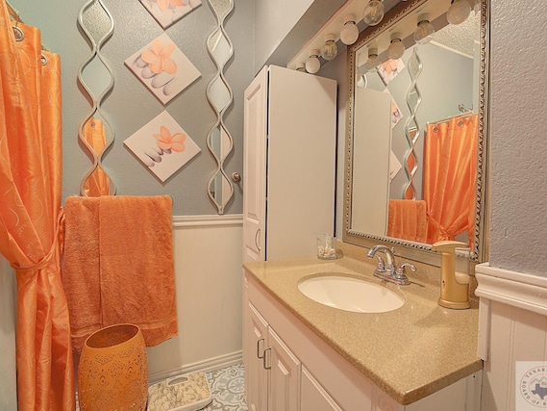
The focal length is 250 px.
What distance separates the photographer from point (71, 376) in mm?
1077

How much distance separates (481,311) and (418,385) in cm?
22

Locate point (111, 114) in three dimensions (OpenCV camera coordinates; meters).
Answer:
(-0.88, -0.49, 1.28)

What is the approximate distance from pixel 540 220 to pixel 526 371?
277 millimetres

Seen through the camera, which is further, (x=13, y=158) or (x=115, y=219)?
(x=115, y=219)

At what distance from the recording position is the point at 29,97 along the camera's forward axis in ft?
3.19

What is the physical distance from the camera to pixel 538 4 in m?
0.43

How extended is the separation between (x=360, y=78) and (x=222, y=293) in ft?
4.76

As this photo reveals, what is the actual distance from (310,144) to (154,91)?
94 centimetres

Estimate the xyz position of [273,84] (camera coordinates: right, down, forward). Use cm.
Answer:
(0, -59, 119)

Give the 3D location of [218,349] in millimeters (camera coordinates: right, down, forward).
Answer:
(-360, 940, 1585)

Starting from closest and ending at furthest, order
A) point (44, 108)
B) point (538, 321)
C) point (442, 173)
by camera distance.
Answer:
point (538, 321)
point (442, 173)
point (44, 108)

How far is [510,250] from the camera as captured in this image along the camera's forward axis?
0.49 metres

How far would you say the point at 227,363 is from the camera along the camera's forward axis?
1598mm

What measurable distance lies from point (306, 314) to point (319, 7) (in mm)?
1152

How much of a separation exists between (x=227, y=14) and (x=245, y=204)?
46.9 inches

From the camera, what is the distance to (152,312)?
1333 millimetres

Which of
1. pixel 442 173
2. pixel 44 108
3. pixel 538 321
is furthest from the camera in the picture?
pixel 44 108

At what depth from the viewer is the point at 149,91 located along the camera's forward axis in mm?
1359

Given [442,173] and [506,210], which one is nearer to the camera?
[506,210]

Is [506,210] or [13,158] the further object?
[13,158]

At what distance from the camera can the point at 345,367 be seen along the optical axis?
57 centimetres

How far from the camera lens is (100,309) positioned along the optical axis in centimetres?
124
